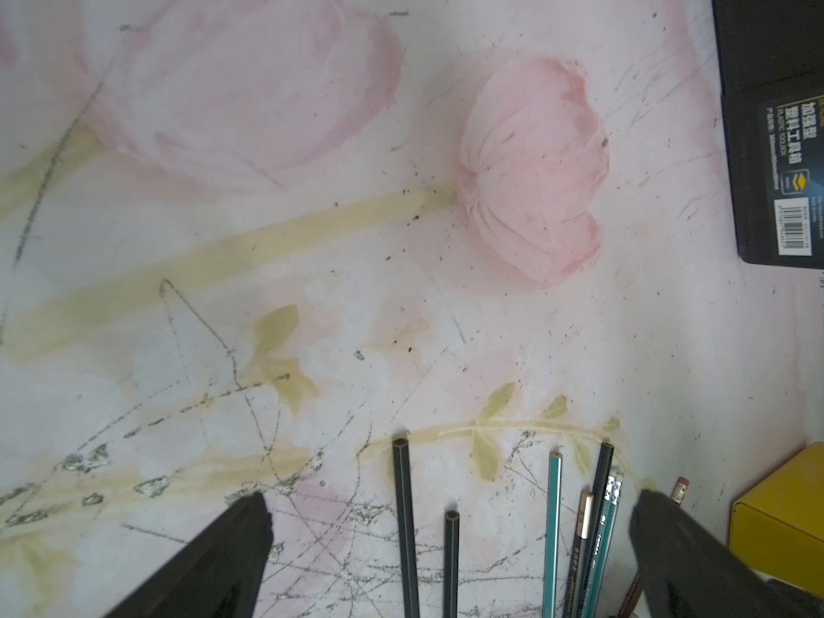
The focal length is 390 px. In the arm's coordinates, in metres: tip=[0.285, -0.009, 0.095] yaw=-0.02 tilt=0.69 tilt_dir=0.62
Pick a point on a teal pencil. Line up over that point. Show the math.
Teal pencil: pixel (553, 457)
Where the gripper would land: (347, 416)
Offset right in the image ~ 0.121 m
Offset up in the image ~ -0.048 m
Image right, in the arm's axes = (cos(yaw), sin(yaw)) = (cos(-0.02), sin(-0.02)) = (1.000, -0.020)
Image up, in the arm's axes = (-sin(yaw), cos(yaw)) = (0.020, 1.000)
Move = offset right * image right + offset up * image up = 0.121 * (1.000, -0.020) + (-0.048) * (0.020, 1.000) = (0.120, -0.050) m
Goal = tip + move = (0.285, -0.009) + (0.120, -0.050) = (0.405, -0.059) m
Distance to move = sqrt(0.120**2 + (-0.050)**2) = 0.130 m
Lined up before the move (within 0.02 m)? 0.130 >= 0.02, so no
